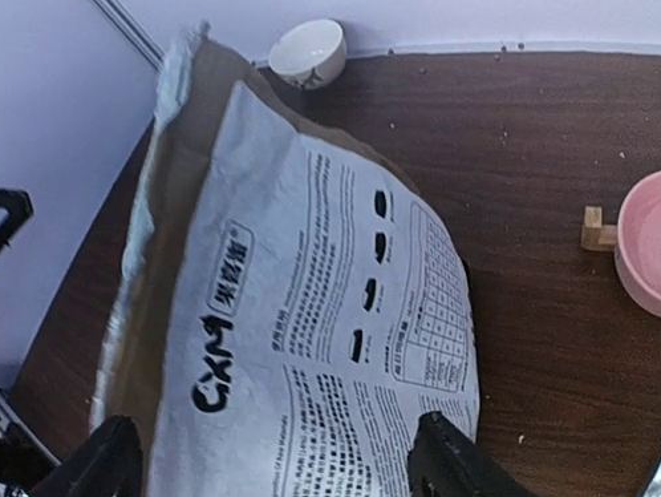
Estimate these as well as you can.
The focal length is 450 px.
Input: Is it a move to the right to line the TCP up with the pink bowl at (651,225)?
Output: Yes
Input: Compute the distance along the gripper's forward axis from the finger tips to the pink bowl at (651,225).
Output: Something like 0.201 m.
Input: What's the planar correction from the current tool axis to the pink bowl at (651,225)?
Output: Shift 0.336 m right and 0.053 m down.
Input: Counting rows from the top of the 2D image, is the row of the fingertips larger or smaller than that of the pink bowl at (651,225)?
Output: The row number is larger for the fingertips.
